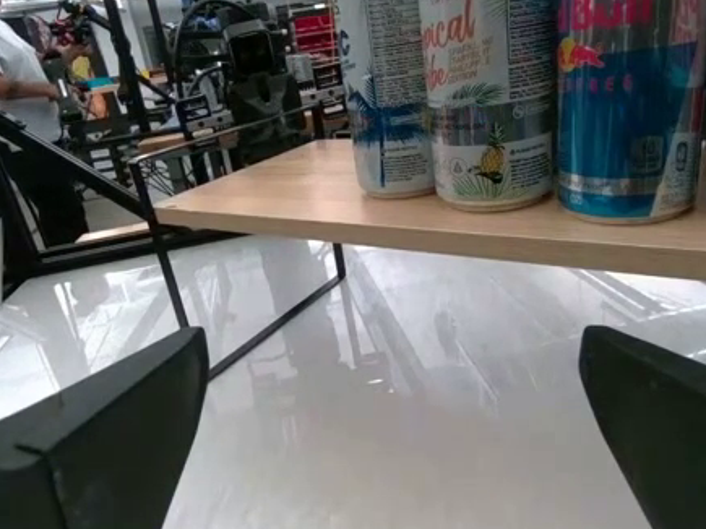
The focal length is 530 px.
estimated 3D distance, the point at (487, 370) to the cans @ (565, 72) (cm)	23.8
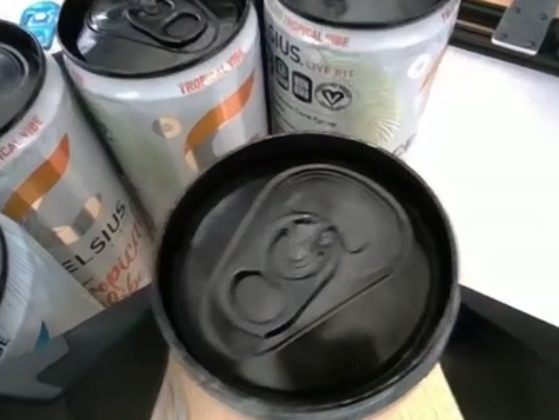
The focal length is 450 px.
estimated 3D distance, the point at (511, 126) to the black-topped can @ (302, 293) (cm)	48.5
